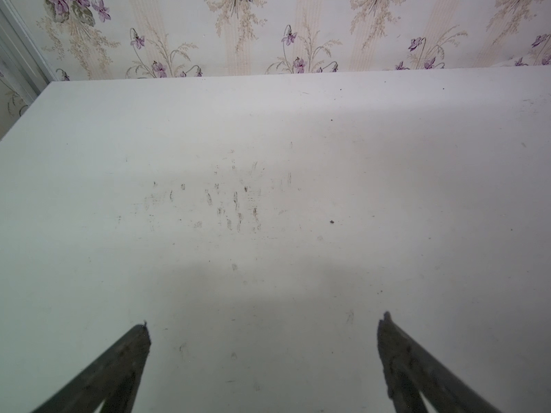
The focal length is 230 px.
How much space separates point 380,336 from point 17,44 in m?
0.524

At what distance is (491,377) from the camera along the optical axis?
0.505 feet

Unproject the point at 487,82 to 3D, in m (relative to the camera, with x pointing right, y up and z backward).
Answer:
(0.331, 0.182, -0.378)

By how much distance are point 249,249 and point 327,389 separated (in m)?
0.102

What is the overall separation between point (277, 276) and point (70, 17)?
0.429m

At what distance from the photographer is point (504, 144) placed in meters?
0.291

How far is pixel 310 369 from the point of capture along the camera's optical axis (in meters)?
0.150

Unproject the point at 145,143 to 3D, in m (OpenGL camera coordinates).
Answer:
(-0.153, 0.069, -0.265)

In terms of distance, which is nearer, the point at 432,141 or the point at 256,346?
the point at 256,346

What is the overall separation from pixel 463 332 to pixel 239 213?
186 millimetres

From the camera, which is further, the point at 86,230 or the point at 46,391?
the point at 86,230

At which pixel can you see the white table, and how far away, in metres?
(260, 143), 0.273 metres

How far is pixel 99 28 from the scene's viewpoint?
1.041ft

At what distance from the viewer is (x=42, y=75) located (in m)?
0.335

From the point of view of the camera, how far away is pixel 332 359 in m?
0.154

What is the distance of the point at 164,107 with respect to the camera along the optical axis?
1.004 ft

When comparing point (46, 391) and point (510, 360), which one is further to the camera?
point (510, 360)

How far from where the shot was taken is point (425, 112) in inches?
12.77
